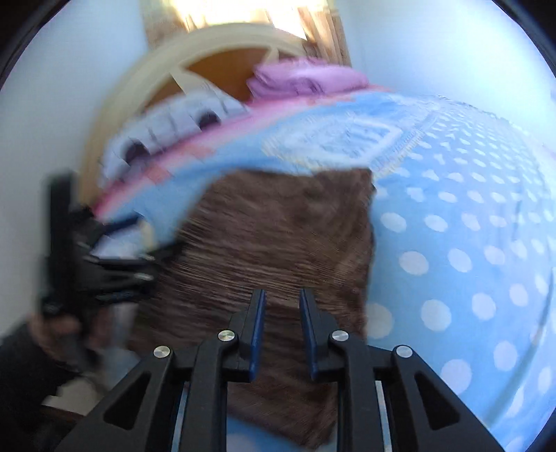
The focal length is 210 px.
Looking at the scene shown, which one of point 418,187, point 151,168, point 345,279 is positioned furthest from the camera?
point 151,168

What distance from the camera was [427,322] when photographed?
13.0 cm

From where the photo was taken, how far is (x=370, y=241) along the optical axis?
154 millimetres

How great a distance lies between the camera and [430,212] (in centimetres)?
21.1

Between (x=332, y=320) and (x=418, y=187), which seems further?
(x=418, y=187)

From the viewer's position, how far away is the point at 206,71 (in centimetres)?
76.4

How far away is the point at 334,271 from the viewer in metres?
0.146

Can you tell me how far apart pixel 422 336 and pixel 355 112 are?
59.1cm

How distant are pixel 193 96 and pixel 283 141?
0.453m

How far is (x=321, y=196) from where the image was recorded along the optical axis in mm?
201

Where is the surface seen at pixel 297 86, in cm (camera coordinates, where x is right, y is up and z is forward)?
(8.1, 70.0, 79.2)

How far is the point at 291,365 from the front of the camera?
115 mm

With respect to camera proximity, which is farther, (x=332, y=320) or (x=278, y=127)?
(x=278, y=127)

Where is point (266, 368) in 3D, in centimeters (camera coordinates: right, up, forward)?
(-0.8, -8.0, 11.6)

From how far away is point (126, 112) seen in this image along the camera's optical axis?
626 mm

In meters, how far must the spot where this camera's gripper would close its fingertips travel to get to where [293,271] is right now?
0.031

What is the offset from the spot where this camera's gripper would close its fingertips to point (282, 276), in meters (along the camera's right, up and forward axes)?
(0.001, 0.010, 0.027)

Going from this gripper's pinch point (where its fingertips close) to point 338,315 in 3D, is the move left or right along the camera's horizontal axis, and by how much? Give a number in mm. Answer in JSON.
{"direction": "right", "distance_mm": 35}

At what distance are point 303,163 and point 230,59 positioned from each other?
0.986m

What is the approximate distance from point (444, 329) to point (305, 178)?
0.662 ft

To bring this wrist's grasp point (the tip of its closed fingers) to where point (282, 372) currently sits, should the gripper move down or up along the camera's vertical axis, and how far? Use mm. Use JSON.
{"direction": "down", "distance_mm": 45}

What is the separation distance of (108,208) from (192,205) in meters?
0.363

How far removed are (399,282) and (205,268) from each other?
0.167m

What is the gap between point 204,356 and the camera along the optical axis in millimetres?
62

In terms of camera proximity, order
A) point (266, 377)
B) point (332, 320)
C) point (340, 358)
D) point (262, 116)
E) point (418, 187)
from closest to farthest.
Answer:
point (340, 358), point (332, 320), point (266, 377), point (418, 187), point (262, 116)

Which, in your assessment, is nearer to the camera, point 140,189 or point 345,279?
point 345,279

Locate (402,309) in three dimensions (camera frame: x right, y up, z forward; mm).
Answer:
(97, -55, 144)
